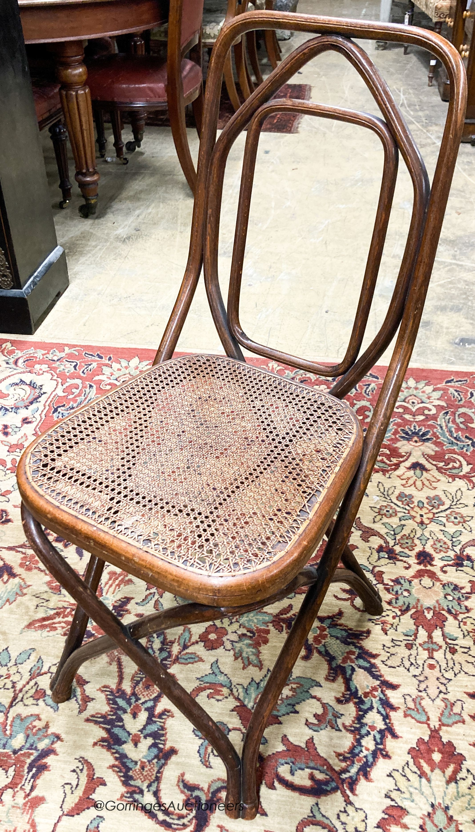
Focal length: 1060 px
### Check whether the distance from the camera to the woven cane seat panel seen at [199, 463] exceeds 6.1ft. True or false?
False.

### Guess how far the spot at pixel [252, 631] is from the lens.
5.4ft.

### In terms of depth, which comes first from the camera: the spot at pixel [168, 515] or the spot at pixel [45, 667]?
The spot at pixel [168, 515].

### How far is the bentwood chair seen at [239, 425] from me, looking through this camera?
4.6ft.

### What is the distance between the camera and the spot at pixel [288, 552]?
3.9ft.

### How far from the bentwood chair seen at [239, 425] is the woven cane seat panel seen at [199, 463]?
0.3ft.

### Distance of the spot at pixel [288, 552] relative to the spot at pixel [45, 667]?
1.8ft.

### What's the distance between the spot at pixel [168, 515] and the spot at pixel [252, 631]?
1.5ft.

